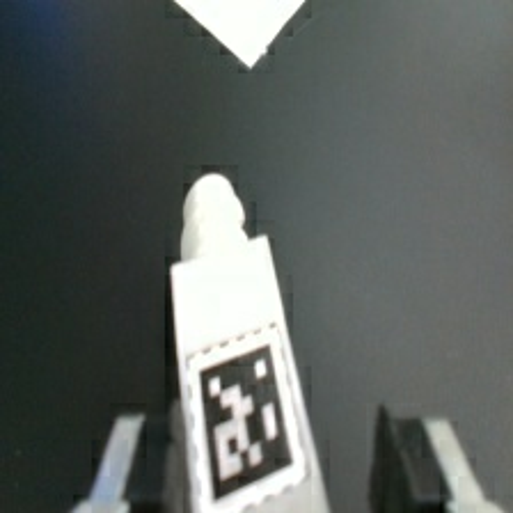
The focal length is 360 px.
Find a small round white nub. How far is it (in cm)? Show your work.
Position in the image: (214, 218)
Opposite edges: (185, 218), (244, 212)
Size in the image = sqrt((244 - 185)^2 + (218 - 212)^2) = 59 px
Actual size: about 2.1 cm
Distance = focal length * actual size / size in the image = 360 * 2.1 / 59 = 12.8 cm
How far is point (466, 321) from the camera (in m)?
0.139
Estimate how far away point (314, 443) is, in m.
0.120
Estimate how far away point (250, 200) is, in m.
0.160
